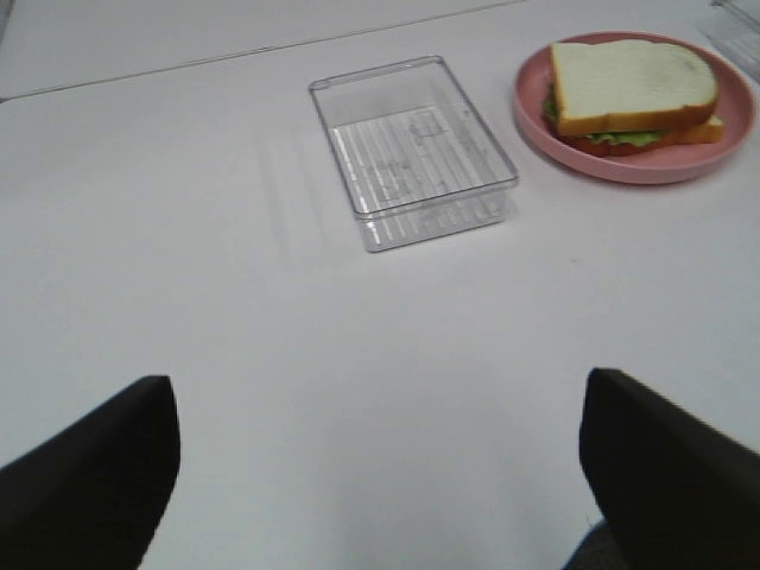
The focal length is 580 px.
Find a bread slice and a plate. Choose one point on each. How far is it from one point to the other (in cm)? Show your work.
Bread slice: at (621, 86), depth ~ 50.8 cm
Plate: at (677, 163), depth ~ 50.9 cm
Difference in the image plane ~ 8.2 cm
Depth difference = 50.9 - 50.8 = 0.1 cm
Distance = sqrt(difference in the image plane**2 + depth difference**2) = sqrt(8.2**2 + 0.1**2) = 8.2 cm
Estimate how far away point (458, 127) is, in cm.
55.4
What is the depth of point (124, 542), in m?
0.10
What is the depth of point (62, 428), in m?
0.39
